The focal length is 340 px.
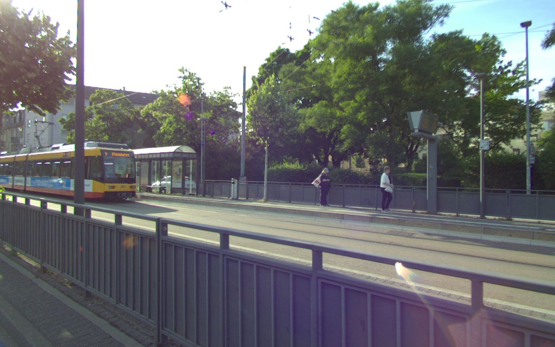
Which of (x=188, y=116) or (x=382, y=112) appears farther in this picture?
(x=188, y=116)

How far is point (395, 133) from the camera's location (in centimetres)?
2115

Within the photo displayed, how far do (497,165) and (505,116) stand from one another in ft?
69.2

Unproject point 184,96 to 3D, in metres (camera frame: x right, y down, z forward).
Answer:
(-9.53, -7.63, 34.56)

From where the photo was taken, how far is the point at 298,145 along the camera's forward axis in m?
35.8

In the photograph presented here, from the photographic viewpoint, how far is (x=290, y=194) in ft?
54.2

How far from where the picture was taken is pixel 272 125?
16119mm

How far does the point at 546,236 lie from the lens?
843 cm

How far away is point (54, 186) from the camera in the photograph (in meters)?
21.1

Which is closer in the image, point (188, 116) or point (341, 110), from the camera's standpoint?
point (341, 110)

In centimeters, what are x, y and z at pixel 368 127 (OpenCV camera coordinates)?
(580, -287, 2249)

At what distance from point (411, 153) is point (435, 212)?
28330 mm

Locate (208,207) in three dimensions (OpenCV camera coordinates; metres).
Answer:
(-3.19, 1.53, 15.87)

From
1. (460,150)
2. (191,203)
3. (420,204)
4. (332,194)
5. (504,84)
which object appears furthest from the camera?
(504,84)

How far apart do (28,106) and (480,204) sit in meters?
13.7

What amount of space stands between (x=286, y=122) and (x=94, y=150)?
10.5 meters

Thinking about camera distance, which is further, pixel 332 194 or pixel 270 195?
pixel 270 195

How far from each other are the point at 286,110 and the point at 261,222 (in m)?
6.11

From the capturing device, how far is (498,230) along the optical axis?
29.5 ft

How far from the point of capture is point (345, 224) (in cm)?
1133

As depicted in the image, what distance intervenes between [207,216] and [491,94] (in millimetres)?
32410

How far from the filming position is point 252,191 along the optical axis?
18.1 metres

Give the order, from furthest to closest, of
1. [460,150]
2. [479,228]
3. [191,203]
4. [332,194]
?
[460,150] → [191,203] → [332,194] → [479,228]
